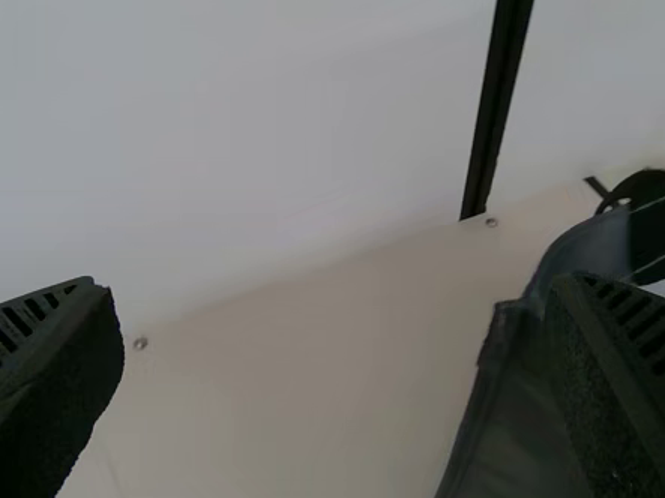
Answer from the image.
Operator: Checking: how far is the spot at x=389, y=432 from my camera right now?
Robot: Roughly 578 mm
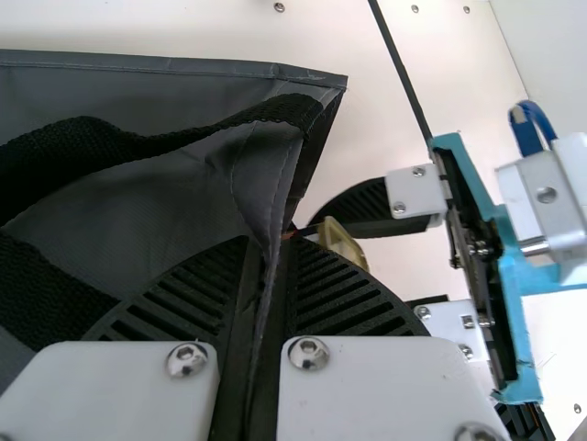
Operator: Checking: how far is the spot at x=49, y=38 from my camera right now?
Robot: Roughly 317 mm
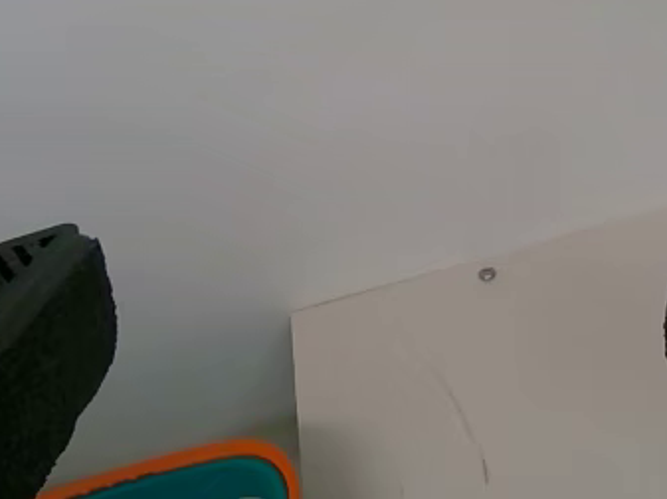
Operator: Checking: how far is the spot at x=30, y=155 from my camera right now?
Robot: Roughly 544 mm
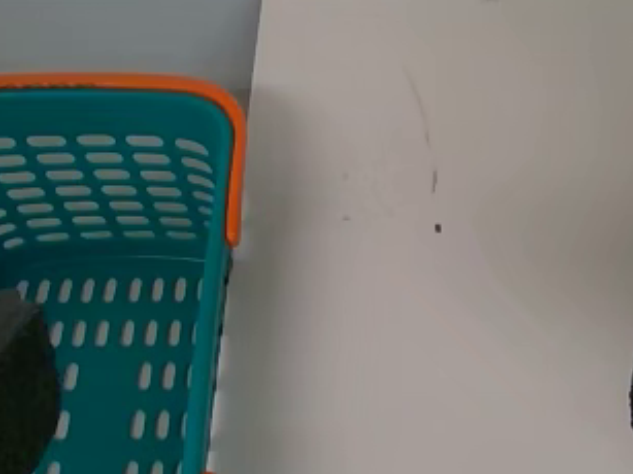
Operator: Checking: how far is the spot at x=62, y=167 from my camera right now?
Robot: Roughly 597 mm
